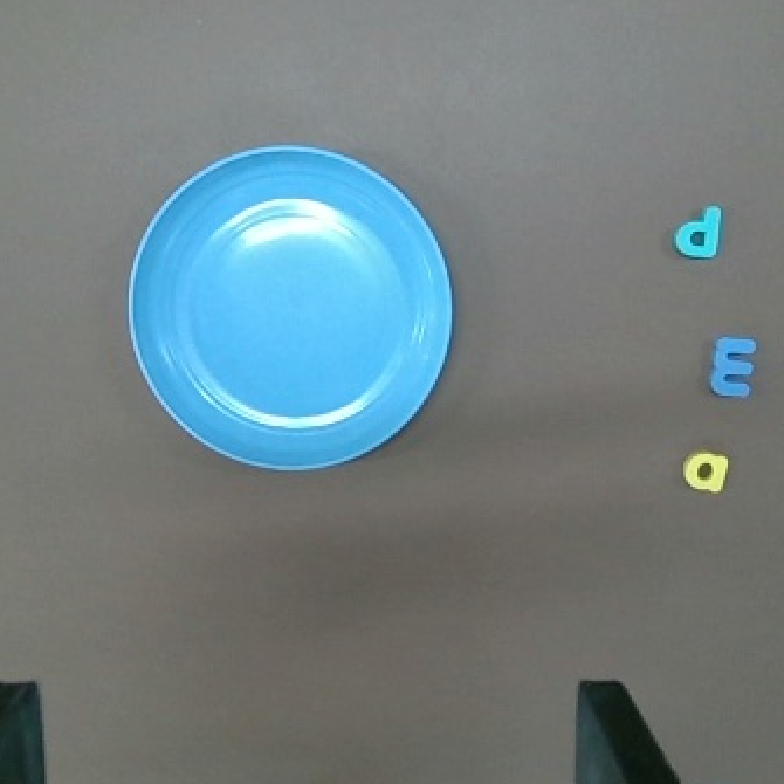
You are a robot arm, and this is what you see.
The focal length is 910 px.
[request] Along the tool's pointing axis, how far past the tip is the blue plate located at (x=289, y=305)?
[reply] Approx. 41.3 cm
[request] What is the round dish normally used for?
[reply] It is normally used for holding or serving food.
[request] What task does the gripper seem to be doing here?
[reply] It may be about to pick up the small letters and put them on the plate, though nothing is being held yet.
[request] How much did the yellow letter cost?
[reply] The photo can't show what the yellow letter cost.
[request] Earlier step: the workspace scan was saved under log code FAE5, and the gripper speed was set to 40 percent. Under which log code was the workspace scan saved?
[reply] Log code FAE5
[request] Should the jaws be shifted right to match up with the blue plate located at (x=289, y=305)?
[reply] No
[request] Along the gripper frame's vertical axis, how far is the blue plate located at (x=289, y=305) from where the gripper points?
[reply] Up by 6.0 cm
